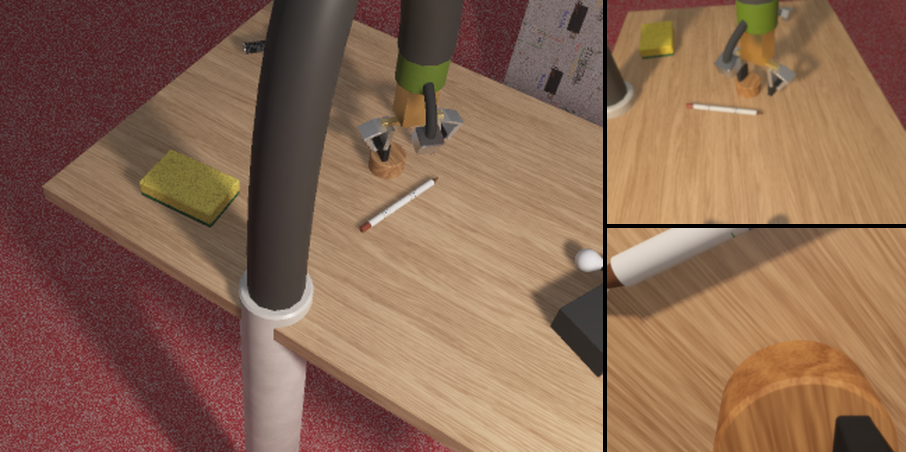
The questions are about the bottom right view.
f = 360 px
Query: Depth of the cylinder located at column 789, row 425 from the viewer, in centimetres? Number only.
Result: 9.1
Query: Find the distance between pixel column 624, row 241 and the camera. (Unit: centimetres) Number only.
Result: 10.0
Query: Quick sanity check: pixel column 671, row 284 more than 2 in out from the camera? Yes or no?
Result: Yes
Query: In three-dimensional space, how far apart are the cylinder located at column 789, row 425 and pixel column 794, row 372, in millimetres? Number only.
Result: 13
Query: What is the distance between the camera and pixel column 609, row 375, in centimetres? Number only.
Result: 11.5
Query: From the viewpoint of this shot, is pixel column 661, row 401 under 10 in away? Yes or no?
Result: Yes
